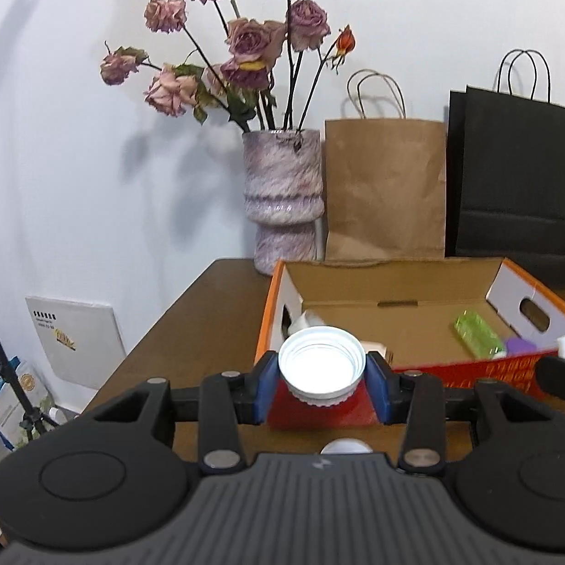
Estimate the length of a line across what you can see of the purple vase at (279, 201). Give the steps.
Actual size: about 12.5 cm
Opposite edges: (245, 203), (322, 200)
Size in pixels = sqrt((322 - 245)^2 + (203 - 200)^2) = 77 px
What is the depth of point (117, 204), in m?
0.671
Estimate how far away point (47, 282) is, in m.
0.780
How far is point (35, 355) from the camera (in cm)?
91.8
